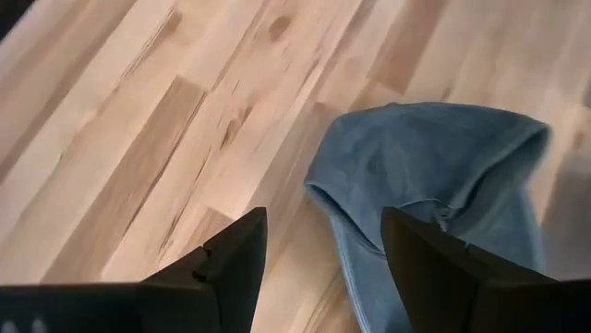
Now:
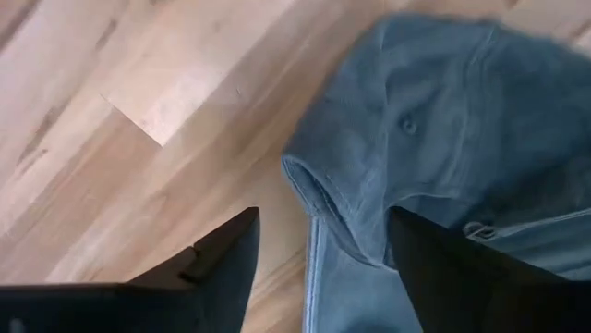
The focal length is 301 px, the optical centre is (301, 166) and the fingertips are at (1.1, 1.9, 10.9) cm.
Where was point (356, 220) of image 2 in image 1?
[356, 215]
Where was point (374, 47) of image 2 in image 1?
[337, 134]
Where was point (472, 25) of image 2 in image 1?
[382, 108]
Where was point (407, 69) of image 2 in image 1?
[362, 139]
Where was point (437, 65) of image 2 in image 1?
[377, 131]
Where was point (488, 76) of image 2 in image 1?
[406, 128]
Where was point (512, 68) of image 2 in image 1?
[415, 121]
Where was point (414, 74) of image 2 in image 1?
[366, 140]
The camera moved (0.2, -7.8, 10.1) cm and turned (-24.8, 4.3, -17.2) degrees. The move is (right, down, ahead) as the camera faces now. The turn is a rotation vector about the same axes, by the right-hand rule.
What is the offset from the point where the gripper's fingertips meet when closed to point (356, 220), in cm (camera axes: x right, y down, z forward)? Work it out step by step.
In image 1: (356, 215)
Lens distortion: small
Without the rotation = (356, 215) rotated by (24.8, -4.3, 17.2) degrees = (336, 95)
Parallax in y = 95 − 220 = -125 px
Pixels from centre = 95 − 166 = -71 px
Depth = (focal length × move down − pixels from centre × move ahead) / parallax = (301 × (-7.8) − (-71) × 10.1) / (-125) = (-2347.8 − (-717.1)) / (-125) = -1630.7 / (-125) = 13.0 cm
Right of the camera = (x − centre x) × depth / focal length = (356 − 301) × 13.0 / 301 = 2.4 cm
Down from the camera = (y − centre y) × depth / focal length = (220 − 166) × 13.0 / 301 = 2.3 cm
From the fingertips = (right, down, depth) − fingertips = (2.4, 2.3, 13.0) − (1.1, 1.9, 10.9) = (1.3, 0.4, 2.1) cm
Between the fingers? no
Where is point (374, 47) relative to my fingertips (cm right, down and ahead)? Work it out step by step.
In image 1: (337, 134)
Lens distortion: small
Without the rotation = (337, 134) rotated by (24.8, -4.3, 17.2) degrees = (348, 1)
Parallax in y = 1 − 47 = -46 px
Pixels from centre = 1 − 166 = -165 px
Depth = (focal length × move down − pixels from centre × move ahead) / parallax = (301 × (-7.8) − (-165) × 10.1) / (-46) = (-2347.8 − (-1666.5)) / (-46) = -681.3 / (-46) = 14.8 cm
Right of the camera = (x − centre x) × depth / focal length = (374 − 301) × 14.8 / 301 = 3.6 cm
Down from the camera = (y − centre y) × depth / focal length = (47 − 166) × 14.8 / 301 = -5.9 cm
From the fingertips = (right, down, depth) − fingertips = (3.6, -5.9, 14.8) − (1.1, 1.9, 10.9) = (2.5, -7.8, 3.9) cm
Between the fingers? no
